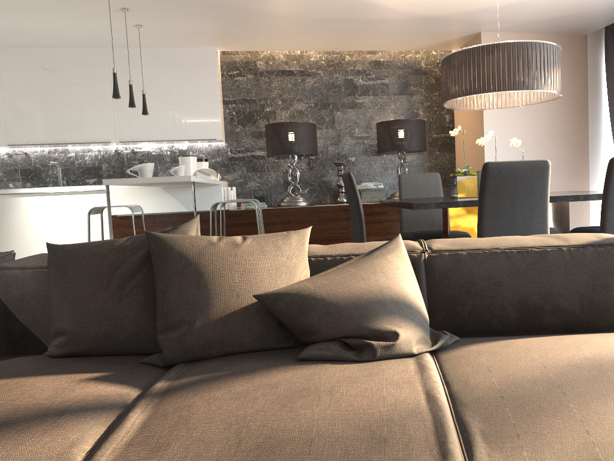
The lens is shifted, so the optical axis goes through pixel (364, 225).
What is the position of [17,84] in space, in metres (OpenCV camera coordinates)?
(-3.70, -1.49, 5.62)

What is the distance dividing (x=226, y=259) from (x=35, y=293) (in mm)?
676

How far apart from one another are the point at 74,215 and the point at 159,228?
85 cm

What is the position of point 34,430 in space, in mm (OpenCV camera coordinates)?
(-644, 398, 1027)

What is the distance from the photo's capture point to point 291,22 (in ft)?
17.0

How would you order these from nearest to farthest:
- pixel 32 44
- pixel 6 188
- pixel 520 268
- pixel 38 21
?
1. pixel 520 268
2. pixel 38 21
3. pixel 32 44
4. pixel 6 188

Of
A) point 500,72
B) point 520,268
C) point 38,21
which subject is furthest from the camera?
point 38,21

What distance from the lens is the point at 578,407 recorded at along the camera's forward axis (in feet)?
3.33

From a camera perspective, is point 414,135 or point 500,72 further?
point 414,135

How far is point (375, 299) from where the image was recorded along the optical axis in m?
1.37

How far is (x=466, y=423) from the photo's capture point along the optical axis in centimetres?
100

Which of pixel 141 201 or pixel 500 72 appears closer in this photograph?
pixel 500 72

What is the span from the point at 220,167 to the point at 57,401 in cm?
542

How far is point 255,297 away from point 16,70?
226 inches

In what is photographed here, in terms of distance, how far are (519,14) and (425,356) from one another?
15.8ft

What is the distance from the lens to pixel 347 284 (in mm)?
1404

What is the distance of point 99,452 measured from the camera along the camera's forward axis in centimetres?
95

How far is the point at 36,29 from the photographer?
5.02 metres

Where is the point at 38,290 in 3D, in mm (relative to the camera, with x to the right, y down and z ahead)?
(-1023, 205, 1652)

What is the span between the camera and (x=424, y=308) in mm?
1476

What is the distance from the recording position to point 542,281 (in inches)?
63.4

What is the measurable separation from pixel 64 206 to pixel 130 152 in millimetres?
1026

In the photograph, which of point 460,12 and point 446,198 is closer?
point 446,198
